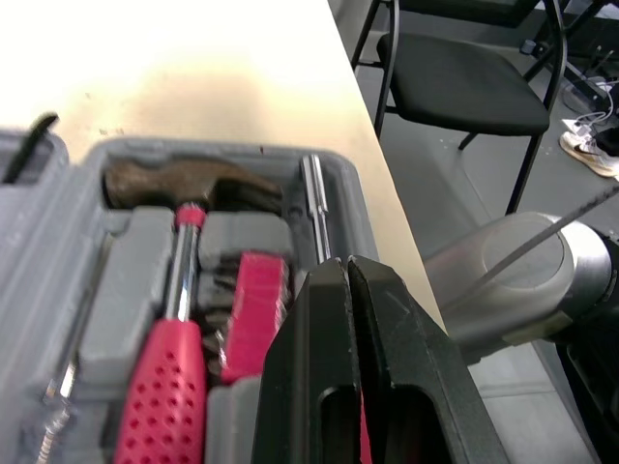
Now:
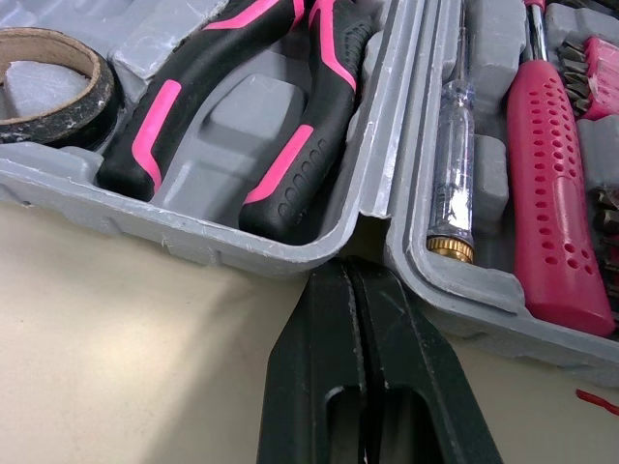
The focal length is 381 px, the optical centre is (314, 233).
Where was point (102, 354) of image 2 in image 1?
out of view
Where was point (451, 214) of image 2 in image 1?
out of view
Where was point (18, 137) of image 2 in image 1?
out of view
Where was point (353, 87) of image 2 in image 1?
out of view
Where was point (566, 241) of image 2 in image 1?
out of view
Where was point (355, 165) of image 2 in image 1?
out of view
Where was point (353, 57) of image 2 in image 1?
out of view
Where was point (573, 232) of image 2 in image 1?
out of view
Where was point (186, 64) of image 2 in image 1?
out of view
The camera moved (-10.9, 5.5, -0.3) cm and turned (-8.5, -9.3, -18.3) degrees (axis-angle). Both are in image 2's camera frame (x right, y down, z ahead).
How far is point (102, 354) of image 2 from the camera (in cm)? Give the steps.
Same point in image 1: out of view, so can't triangulate
Depth by eye ≈ 8.5 cm
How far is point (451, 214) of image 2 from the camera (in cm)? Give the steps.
Same point in image 1: out of view, so can't triangulate
Depth by eye ≈ 9.1 cm
